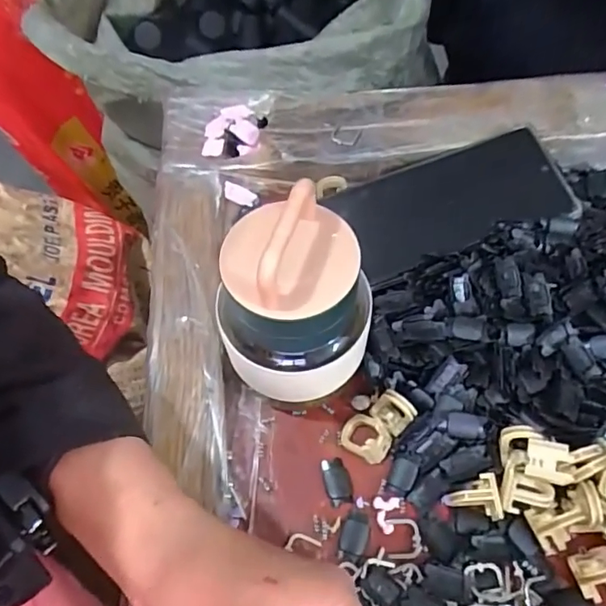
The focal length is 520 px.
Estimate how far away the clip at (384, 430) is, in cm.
28.2
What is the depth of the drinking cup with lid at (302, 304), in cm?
24.5
